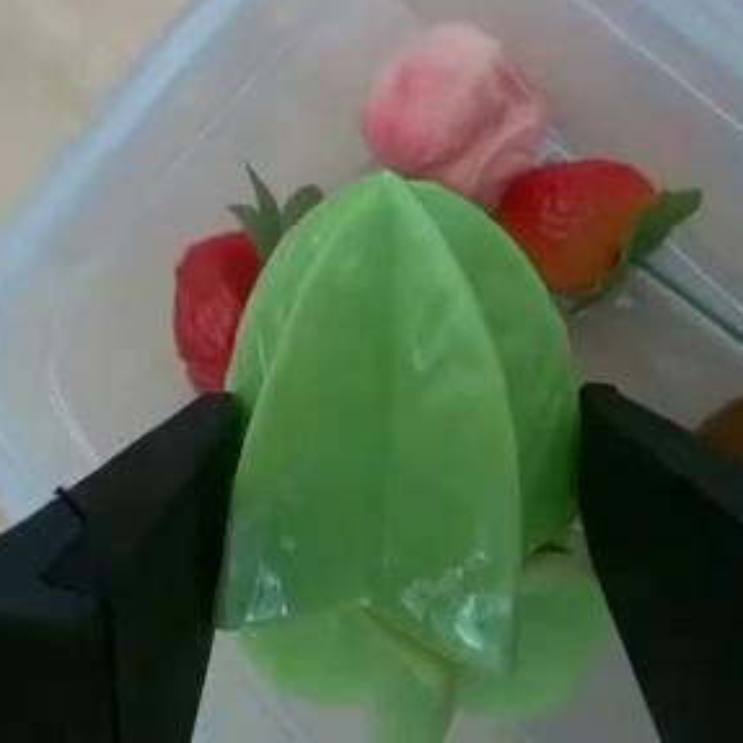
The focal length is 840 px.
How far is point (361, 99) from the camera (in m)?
0.171
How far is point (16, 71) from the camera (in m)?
0.202
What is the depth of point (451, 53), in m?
0.149
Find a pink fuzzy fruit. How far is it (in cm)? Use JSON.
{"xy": [454, 112], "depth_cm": 14.5}
